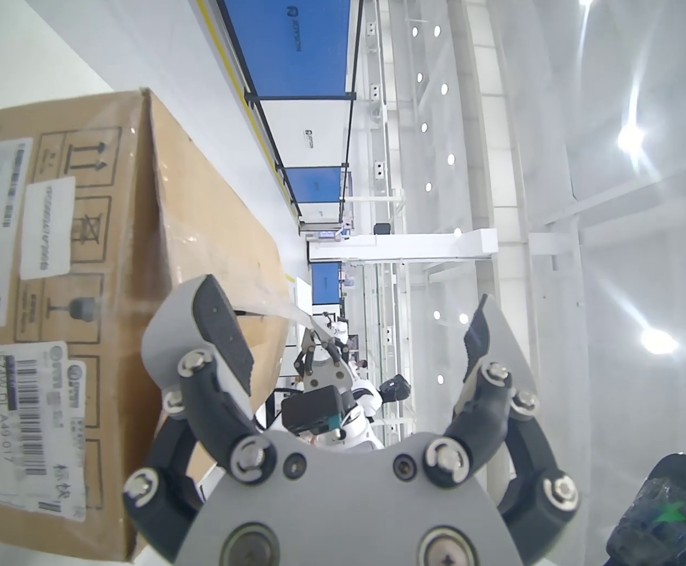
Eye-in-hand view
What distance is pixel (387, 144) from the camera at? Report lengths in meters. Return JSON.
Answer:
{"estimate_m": 6.27}
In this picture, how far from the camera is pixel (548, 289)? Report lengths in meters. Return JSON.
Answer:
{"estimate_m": 4.04}
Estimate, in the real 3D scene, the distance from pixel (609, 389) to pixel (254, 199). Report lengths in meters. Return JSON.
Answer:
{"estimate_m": 4.99}
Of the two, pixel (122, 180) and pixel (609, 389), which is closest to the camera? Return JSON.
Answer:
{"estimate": "pixel (122, 180)"}
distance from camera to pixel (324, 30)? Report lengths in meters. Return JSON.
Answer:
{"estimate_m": 1.96}
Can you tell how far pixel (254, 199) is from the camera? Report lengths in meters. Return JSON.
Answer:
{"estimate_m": 2.94}
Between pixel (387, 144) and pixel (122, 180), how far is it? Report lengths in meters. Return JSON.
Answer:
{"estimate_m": 7.09}
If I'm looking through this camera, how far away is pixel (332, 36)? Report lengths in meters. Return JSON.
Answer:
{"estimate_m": 2.02}
